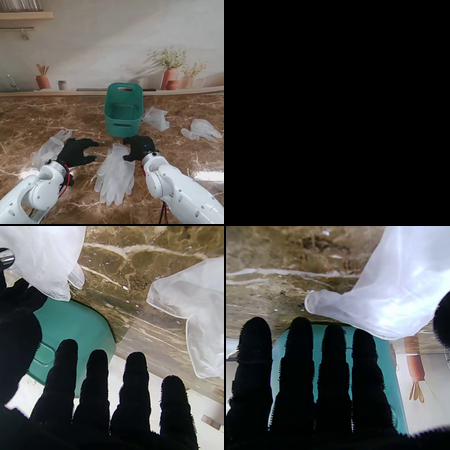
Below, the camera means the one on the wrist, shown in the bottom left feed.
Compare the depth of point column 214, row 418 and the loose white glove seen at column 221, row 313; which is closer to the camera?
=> That would be the loose white glove seen at column 221, row 313.
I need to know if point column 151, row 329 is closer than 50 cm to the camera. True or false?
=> true
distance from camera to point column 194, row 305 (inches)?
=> I'd estimate 5.8 in.
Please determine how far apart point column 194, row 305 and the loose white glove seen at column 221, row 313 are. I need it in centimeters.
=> Best guess: 2.0 cm.
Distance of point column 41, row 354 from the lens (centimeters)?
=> About 25.5 cm.
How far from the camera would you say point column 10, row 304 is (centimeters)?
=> Estimated at 20.8 cm.
